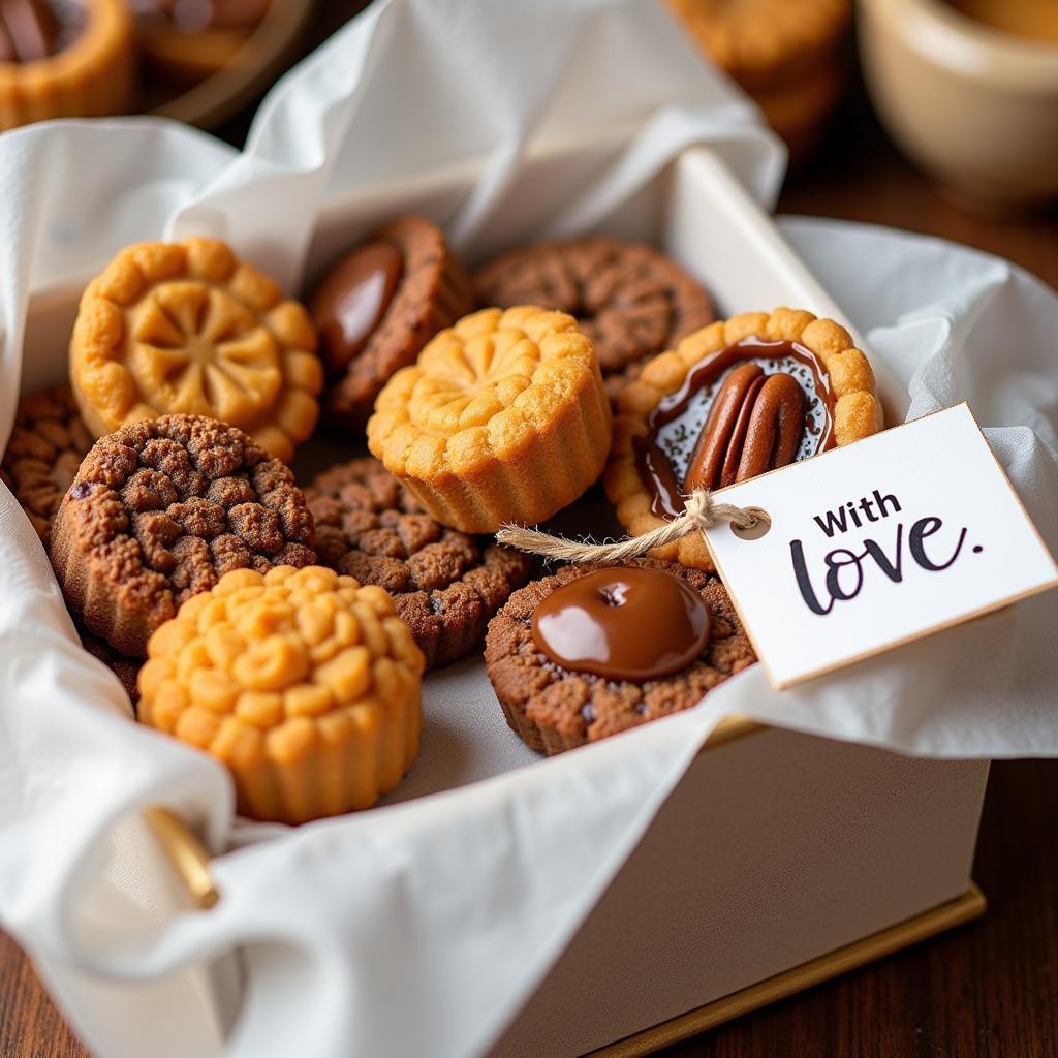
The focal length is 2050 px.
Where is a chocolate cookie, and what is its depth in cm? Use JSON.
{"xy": [610, 650], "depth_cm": 37.7}
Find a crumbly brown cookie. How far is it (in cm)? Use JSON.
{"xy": [592, 696], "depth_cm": 37.6}
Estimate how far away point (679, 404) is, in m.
0.425
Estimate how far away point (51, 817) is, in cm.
35.3
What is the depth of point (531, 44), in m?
0.482
